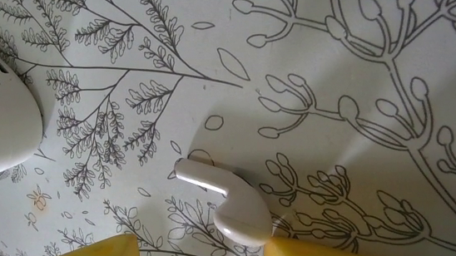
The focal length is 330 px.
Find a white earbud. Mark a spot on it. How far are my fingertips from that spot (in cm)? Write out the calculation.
Where the fingertips would meet: at (203, 248), depth ≈ 9.3 cm
White earbud: at (242, 217), depth ≈ 8.3 cm
Ahead = object depth - fingertip depth = 8.3 - 9.3 = -1.0 cm
Right of the fingertips ≈ 1.0 cm
Down from the fingertips ≈ -1.2 cm
Total distance = √(ahead² + right² + down²) = √((-1.0)² + 1.0² + (-1.2)²) = 1.9 cm
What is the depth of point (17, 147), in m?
0.121
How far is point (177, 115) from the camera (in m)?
0.097
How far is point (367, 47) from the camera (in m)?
0.067
